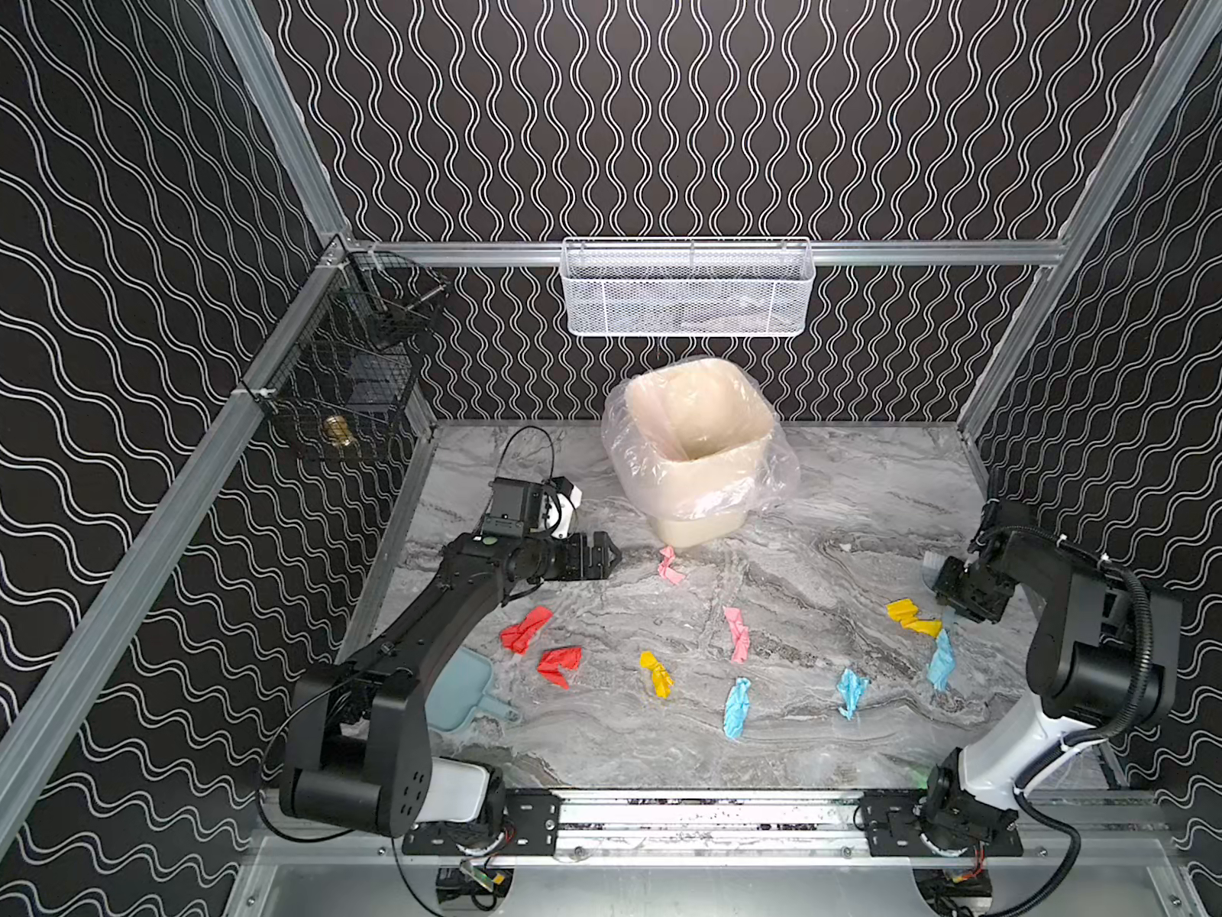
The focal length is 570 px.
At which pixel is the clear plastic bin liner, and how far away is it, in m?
(687, 442), 1.066 m
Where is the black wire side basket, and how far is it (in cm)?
(376, 323), 95.4 cm
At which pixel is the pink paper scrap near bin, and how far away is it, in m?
(668, 569), 0.987 m
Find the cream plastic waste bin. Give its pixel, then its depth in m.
(703, 431), 1.073 m
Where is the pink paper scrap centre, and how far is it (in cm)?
(739, 633), 92.4 cm
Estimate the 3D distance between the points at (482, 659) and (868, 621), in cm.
62.8
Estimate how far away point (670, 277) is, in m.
0.605
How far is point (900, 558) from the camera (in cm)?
102.3
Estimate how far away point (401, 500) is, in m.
1.168
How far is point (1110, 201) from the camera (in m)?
0.864
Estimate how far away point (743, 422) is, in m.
0.928
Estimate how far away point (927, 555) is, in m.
1.020
